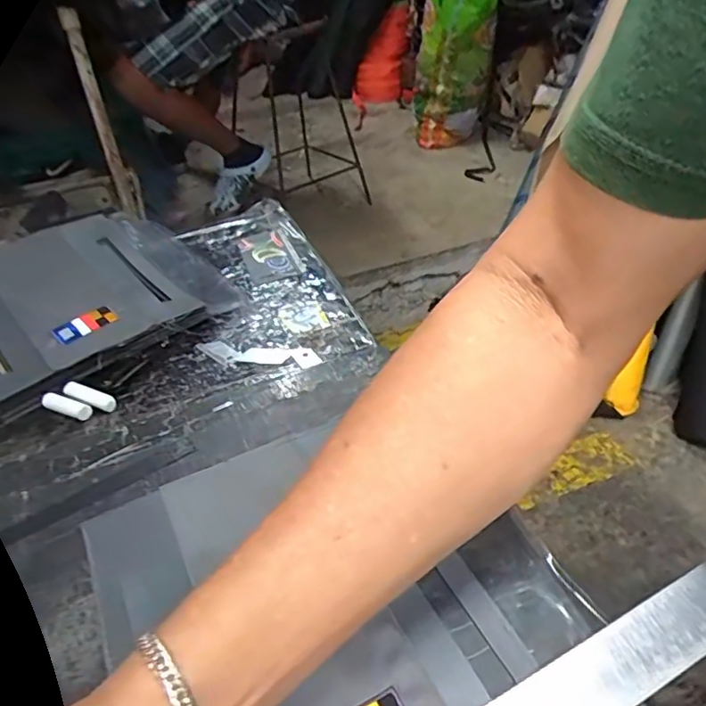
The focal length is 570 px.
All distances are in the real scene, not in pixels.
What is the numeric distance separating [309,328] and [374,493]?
28.8 cm

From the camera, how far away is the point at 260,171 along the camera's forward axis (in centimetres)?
211.3

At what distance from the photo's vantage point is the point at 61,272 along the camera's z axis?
570 mm

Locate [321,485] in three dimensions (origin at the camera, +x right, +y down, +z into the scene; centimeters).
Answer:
(-1.3, 5.3, 22.6)

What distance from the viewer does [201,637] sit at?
0.20 m

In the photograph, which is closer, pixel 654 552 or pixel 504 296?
pixel 504 296

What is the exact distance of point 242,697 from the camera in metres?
0.20

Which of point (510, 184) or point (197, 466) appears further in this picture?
point (510, 184)

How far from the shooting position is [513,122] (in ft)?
7.71

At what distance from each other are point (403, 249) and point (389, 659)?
1612 mm

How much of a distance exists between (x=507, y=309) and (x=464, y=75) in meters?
2.31

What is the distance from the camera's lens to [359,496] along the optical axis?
0.22 metres

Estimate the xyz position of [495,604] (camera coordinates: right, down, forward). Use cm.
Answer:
(7.1, 12.5, 28.3)

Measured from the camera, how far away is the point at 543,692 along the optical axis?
24.8 cm

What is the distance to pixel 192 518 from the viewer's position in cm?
33.1

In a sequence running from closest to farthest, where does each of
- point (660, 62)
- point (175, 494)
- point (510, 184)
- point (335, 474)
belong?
1. point (660, 62)
2. point (335, 474)
3. point (175, 494)
4. point (510, 184)

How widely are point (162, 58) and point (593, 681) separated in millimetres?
2046

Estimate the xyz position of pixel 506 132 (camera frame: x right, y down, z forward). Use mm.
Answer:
(641, -920, 2368)

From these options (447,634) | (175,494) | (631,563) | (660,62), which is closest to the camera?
(660,62)

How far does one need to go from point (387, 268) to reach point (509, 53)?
1.16 m

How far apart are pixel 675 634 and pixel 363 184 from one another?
6.490 feet

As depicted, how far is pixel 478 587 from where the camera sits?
0.949 ft

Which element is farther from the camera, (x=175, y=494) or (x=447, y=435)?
(x=175, y=494)
